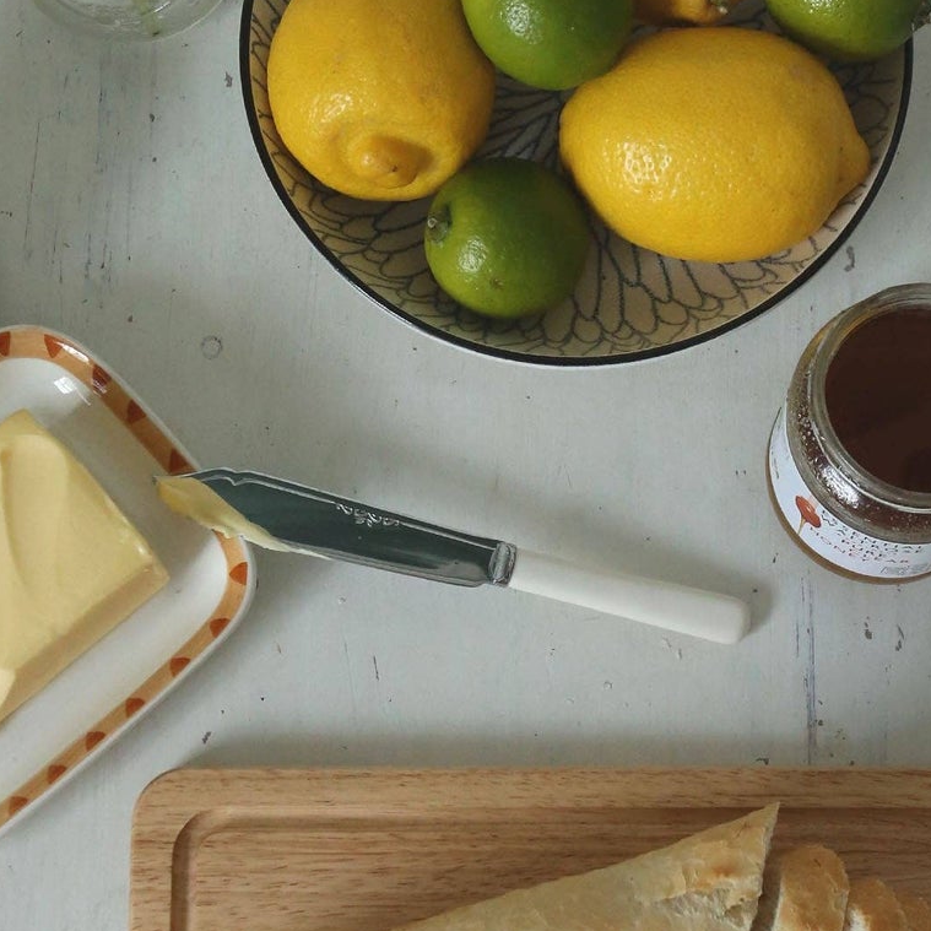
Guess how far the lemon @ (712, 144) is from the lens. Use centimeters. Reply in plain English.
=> The camera is 68.2 cm from the lemon @ (712, 144).
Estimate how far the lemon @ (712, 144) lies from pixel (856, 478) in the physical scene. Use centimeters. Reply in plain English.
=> Looks like 10.7 cm.
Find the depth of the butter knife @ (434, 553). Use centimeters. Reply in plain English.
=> That's 75.7 cm.
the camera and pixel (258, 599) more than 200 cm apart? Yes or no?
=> No.
